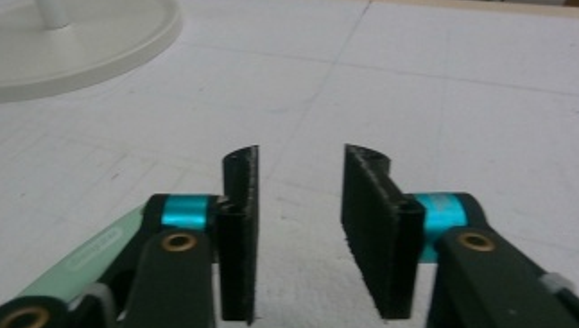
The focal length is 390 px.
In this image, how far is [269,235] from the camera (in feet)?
0.533

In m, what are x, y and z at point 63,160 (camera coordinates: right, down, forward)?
(-0.122, -0.002, 0.201)

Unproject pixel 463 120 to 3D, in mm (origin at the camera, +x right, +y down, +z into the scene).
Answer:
(95, -24, 222)

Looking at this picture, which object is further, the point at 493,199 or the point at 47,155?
the point at 47,155

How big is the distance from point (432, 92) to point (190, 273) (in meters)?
0.220

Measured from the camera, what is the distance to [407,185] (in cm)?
18.4

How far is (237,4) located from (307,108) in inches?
7.68

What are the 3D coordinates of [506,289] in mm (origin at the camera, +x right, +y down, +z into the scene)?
(32, 18, 59)

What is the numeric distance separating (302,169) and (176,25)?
0.652 feet

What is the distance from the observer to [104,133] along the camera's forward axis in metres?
0.219

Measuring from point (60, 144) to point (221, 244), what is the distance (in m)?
0.183

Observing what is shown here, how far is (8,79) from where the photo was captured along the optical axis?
249 millimetres

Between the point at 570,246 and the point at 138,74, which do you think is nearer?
the point at 570,246

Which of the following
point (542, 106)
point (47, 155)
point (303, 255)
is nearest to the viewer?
point (303, 255)

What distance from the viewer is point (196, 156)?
0.202m

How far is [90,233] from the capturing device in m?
0.163

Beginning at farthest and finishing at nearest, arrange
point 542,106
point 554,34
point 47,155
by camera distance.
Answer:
point 554,34, point 542,106, point 47,155

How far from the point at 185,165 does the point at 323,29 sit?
185 millimetres

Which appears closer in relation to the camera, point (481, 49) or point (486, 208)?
point (486, 208)

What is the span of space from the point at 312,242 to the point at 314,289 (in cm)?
2.1

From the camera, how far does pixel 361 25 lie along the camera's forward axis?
1.067ft

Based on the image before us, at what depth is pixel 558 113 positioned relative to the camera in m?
0.226

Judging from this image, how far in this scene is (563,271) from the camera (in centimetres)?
15.0
